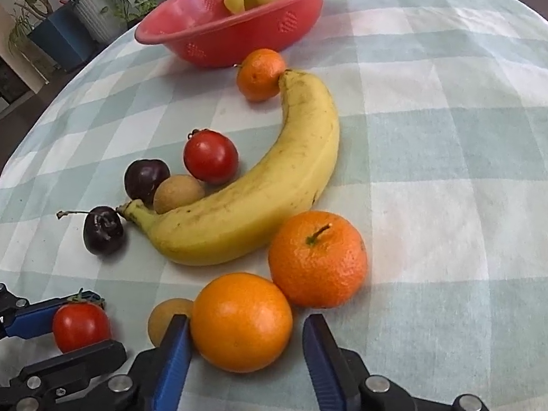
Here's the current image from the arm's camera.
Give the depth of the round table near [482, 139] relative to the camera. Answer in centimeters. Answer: The depth is 13.5 centimeters.
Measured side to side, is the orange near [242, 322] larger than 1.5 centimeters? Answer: Yes
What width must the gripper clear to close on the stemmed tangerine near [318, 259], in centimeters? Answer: That'd be about 3.7 centimeters.
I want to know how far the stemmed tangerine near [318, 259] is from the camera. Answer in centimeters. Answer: 11.1 centimeters or so.
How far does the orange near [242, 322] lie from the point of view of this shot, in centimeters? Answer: Around 10.4 centimeters.
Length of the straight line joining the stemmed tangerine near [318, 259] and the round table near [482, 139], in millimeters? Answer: Roughly 123 millimeters.
